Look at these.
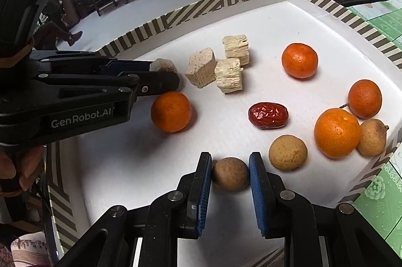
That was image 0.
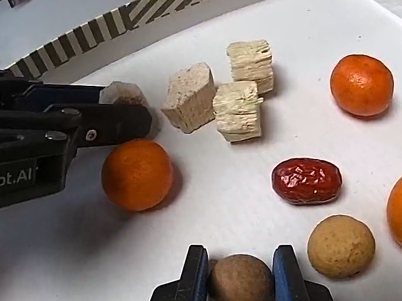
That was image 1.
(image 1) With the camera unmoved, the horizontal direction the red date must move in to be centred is left.
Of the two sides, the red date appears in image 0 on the right.
